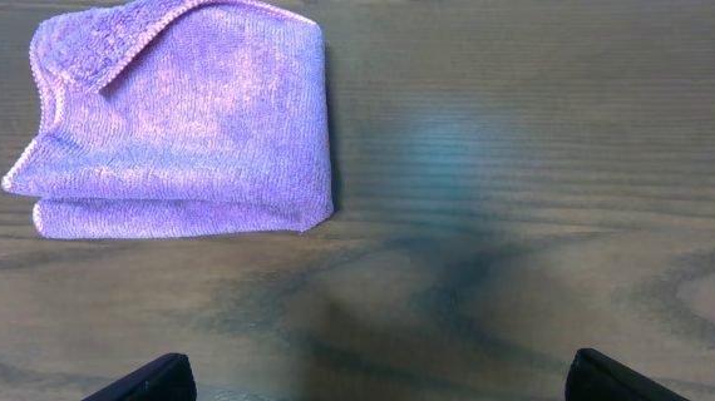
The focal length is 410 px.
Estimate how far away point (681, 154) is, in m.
0.231
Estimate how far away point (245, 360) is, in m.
0.190
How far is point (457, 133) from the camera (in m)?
0.240
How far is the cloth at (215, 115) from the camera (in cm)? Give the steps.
Physical span ≈ 14.8 cm
Opposite edges: (40, 123), (326, 111)
Span in the image = √((326 − 40)² + (123 − 111)²) = 286 px
Depth = focal length × physical span / span in the image = 410 × 14.8 / 286 = 21.2 cm
